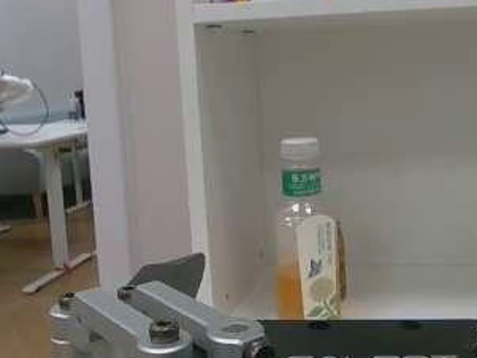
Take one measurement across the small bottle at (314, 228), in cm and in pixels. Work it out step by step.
True size: about 6.2 cm
Edges: (276, 228), (336, 228)
Apparent size = 336 - 276 = 60 px
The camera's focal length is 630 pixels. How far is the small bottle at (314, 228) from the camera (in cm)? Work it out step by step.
Depth = focal length * true size / apparent size = 630 * 6.2 / 60 = 65.1 cm
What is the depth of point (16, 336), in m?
2.501
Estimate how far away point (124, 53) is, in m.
0.901
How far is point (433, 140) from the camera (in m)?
0.839
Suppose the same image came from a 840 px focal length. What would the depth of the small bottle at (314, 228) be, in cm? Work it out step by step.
Depth = focal length * true size / apparent size = 840 * 6.2 / 60 = 86.8 cm
